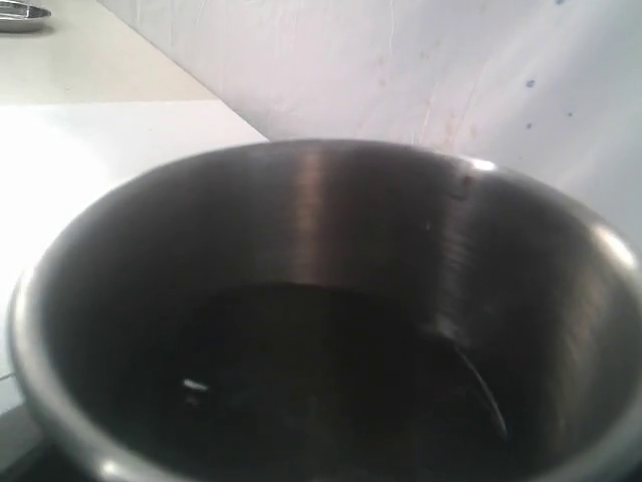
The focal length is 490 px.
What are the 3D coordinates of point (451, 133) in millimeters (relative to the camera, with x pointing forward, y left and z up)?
(618, -165, 106)

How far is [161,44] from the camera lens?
1.197m

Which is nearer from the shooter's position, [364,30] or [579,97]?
[579,97]

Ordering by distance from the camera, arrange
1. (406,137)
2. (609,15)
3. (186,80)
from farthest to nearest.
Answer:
(186,80) > (406,137) > (609,15)

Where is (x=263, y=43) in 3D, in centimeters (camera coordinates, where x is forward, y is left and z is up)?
(92.6, 10.5, 32.5)

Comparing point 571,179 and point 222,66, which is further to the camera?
point 222,66

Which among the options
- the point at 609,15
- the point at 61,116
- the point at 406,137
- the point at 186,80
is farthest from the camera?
the point at 186,80

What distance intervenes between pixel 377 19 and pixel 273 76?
271 millimetres

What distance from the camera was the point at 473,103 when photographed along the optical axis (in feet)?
1.933

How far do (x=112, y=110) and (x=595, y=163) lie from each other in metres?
0.836

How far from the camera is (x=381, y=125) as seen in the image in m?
0.714

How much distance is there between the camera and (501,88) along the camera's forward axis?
56.0 cm

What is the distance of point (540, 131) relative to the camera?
1.745 feet

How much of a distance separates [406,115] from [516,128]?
0.162 m

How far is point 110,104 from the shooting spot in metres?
0.991

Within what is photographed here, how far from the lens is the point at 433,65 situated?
2.072 ft

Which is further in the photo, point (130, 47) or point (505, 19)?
point (130, 47)

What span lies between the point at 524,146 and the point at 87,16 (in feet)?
4.059

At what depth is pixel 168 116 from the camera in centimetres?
98.2

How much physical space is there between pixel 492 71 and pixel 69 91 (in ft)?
2.491

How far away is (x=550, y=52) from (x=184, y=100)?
778mm

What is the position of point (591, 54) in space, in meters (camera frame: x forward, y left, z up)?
(0.486, -0.264, 0.159)

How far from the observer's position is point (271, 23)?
899 millimetres
